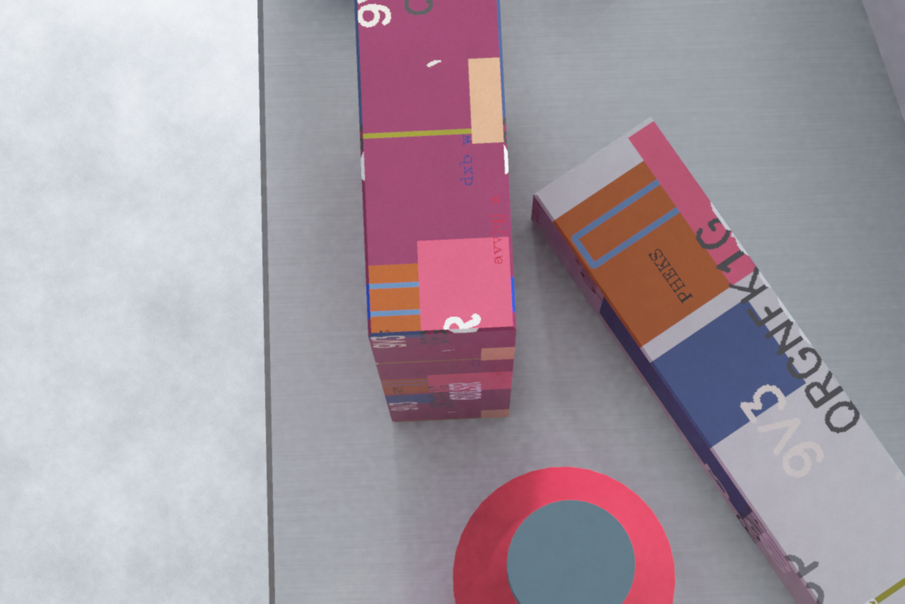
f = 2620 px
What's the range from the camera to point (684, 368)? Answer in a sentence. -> Point (684, 368) lies at roughly 0.760 m from the camera.
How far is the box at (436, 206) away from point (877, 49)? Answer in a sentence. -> The actual distance between the box at (436, 206) and point (877, 49) is close to 0.237 m.
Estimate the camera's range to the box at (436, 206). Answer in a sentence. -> The distance between the lens and the box at (436, 206) is 0.630 m.
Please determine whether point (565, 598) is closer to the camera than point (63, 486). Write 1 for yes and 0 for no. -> 1
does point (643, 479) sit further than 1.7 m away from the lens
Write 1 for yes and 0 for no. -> 0
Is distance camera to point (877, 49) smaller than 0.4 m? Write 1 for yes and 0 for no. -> 0
